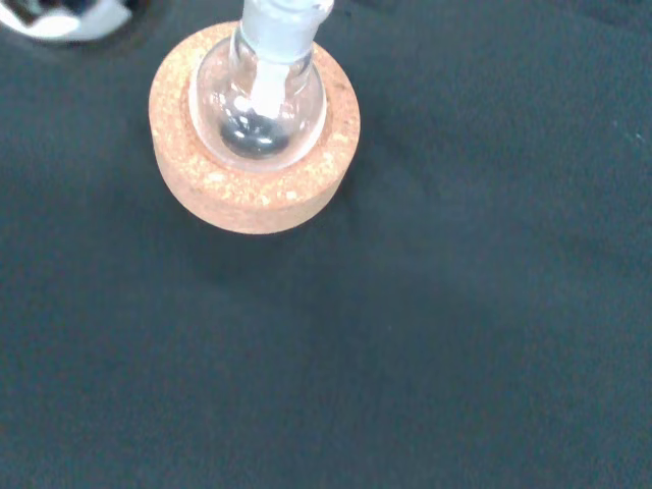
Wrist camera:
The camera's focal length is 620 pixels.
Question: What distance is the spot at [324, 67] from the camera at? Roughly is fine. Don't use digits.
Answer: ten inches

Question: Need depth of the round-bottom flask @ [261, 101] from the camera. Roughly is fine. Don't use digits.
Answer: eight inches

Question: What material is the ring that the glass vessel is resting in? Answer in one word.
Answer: Cork

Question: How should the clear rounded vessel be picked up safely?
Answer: Grip it gently by the neck and lift it straight up, since it looks like fragile glass.

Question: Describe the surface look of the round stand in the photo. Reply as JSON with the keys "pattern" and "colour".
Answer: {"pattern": "speckled", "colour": "light brown"}

